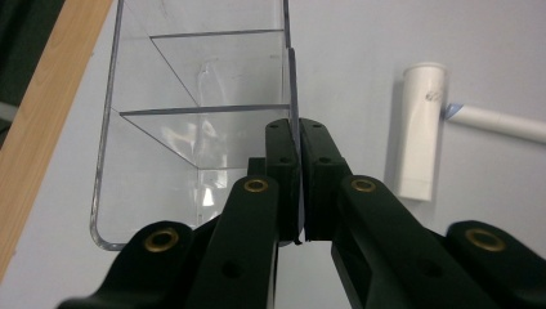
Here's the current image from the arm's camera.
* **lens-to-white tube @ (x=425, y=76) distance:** 178 mm.
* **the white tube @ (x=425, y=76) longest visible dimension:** 87 mm.
